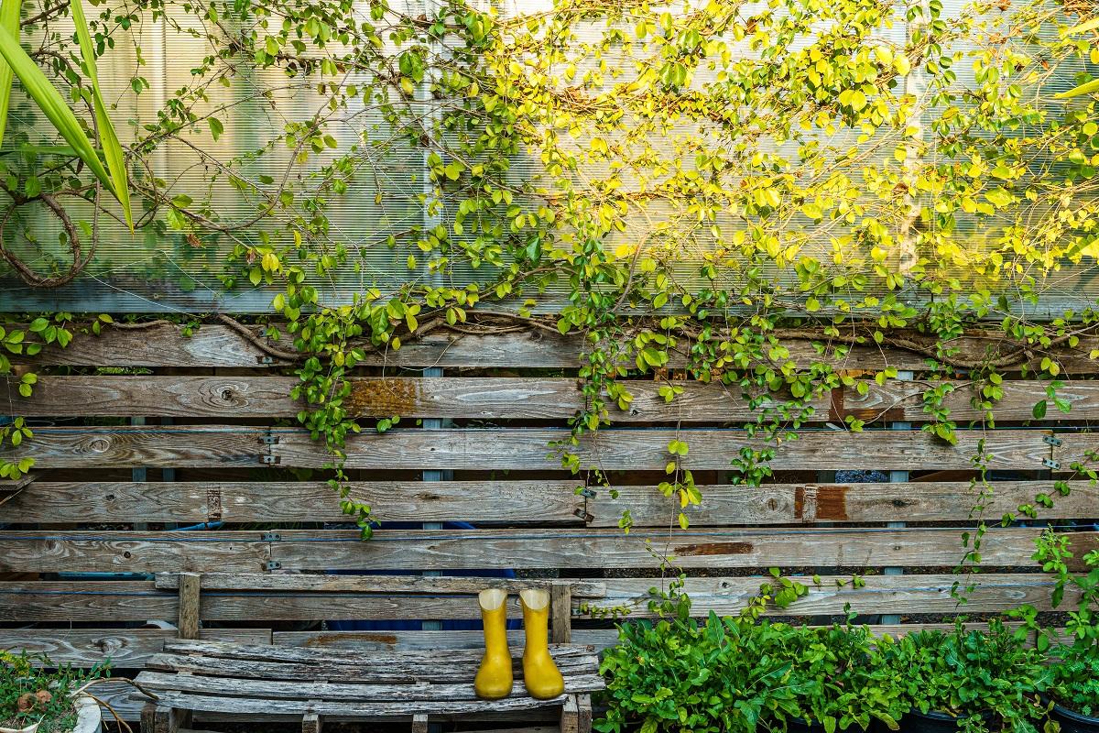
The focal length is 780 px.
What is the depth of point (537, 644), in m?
2.301
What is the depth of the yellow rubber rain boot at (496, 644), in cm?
231.2
